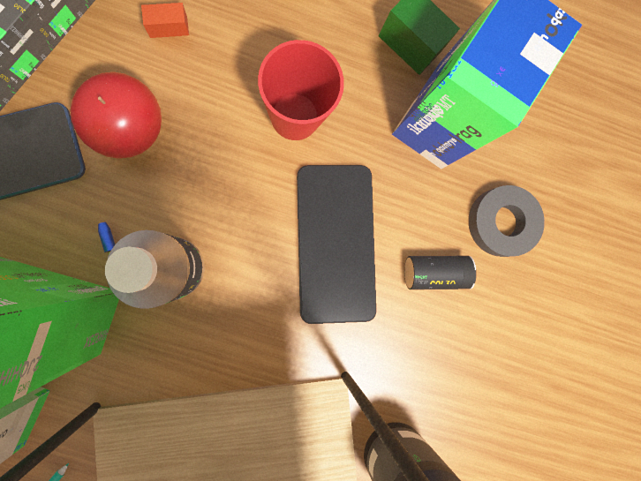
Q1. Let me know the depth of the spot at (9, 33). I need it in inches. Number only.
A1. 14.9

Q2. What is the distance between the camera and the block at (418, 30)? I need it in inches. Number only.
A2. 16.9

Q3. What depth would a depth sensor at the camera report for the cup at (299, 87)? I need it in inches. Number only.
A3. 17.5

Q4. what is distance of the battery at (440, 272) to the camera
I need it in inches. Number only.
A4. 17.1

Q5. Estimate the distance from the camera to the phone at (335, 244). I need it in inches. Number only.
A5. 17.7

